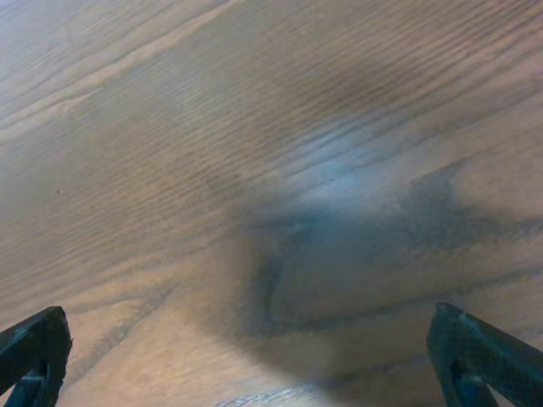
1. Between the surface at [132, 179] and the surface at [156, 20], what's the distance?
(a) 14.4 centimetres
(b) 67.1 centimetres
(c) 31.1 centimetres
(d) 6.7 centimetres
a
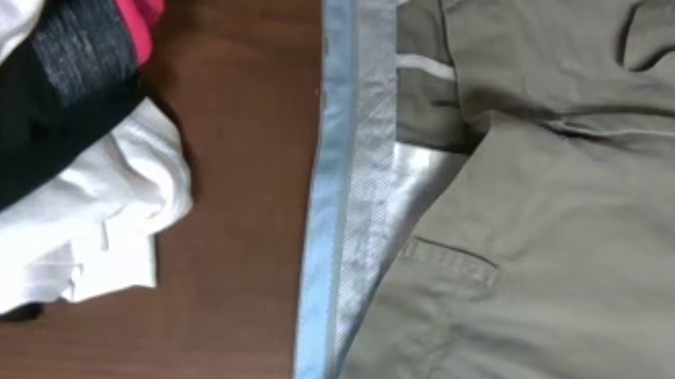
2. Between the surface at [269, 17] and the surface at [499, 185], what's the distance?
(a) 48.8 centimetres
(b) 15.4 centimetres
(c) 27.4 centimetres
b
